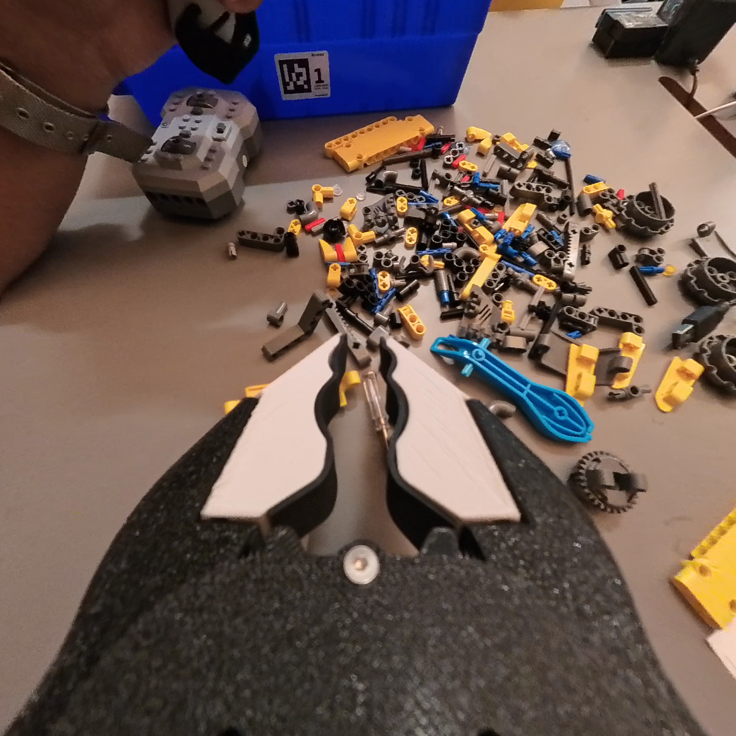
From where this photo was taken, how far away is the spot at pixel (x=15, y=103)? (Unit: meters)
0.135 meters
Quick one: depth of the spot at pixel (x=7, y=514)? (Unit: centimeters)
14.8 centimeters
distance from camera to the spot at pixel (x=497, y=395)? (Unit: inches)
7.2 inches
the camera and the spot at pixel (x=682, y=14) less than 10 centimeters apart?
No
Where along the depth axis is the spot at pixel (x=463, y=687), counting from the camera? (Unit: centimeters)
4.0 centimeters
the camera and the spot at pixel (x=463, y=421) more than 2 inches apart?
Yes
